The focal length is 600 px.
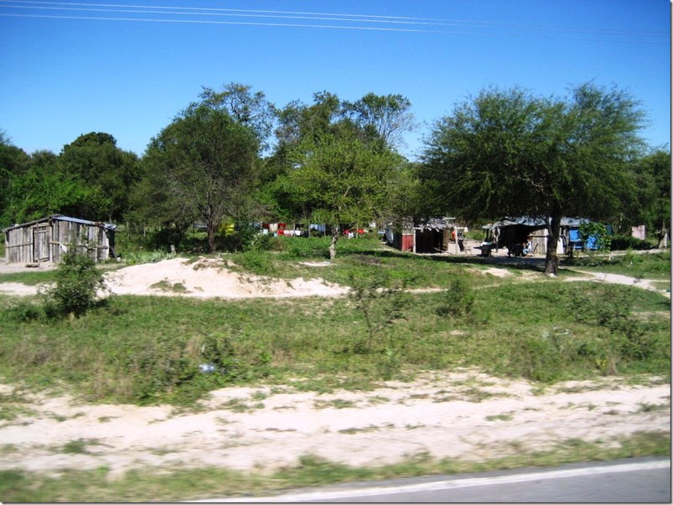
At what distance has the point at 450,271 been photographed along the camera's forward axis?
27234mm

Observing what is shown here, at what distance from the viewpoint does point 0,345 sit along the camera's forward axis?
35.2ft

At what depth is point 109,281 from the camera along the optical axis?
71.7 ft

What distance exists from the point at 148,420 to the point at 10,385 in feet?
9.16

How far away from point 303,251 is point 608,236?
21.6m

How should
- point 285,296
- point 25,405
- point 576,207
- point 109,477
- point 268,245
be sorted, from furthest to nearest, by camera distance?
point 268,245 > point 576,207 > point 285,296 > point 25,405 > point 109,477

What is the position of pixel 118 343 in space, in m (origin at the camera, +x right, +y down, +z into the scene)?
(-4.03, 1.69, 11.06)

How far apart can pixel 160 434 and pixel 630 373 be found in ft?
24.2

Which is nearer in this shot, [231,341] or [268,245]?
[231,341]

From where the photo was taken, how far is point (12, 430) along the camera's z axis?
22.1 ft

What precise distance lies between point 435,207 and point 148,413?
27710mm

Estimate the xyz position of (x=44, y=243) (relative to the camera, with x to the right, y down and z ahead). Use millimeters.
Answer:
(-15178, -460, 31094)

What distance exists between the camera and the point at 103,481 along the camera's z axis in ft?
17.5

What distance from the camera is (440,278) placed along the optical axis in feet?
82.6

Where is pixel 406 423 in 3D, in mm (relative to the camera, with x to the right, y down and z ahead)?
(845, 2055, 7172)

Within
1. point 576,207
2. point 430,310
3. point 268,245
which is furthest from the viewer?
point 268,245

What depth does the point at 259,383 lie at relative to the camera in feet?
29.1

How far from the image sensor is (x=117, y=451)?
20.3 feet

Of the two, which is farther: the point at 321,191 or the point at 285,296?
the point at 321,191

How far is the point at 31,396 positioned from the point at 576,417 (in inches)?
281

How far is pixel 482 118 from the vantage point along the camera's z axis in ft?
101

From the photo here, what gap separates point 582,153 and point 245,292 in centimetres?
1794

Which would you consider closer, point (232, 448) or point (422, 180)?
point (232, 448)
